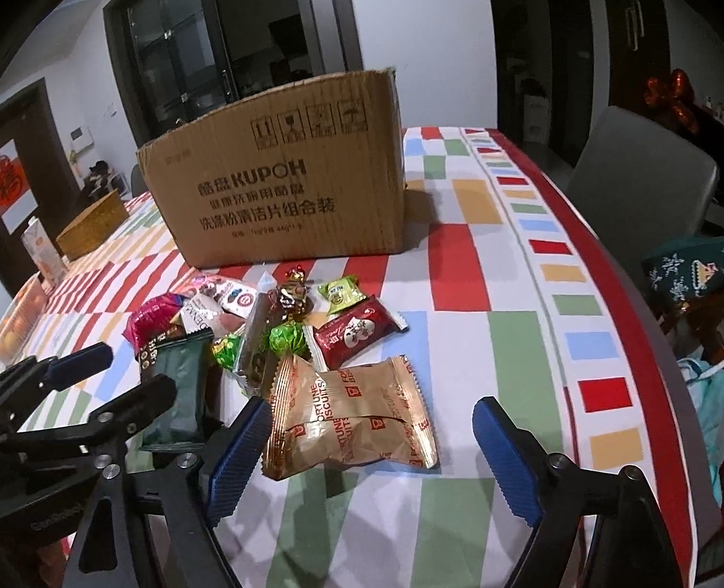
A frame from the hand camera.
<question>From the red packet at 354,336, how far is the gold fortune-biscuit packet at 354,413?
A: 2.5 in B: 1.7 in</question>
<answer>A</answer>
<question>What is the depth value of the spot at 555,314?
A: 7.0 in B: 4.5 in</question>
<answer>A</answer>
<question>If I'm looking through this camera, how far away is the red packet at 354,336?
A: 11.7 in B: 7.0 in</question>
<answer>B</answer>
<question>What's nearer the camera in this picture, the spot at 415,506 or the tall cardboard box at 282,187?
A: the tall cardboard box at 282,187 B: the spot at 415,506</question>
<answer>B</answer>
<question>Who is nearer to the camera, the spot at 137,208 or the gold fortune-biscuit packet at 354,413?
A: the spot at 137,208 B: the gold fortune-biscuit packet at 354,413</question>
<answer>B</answer>
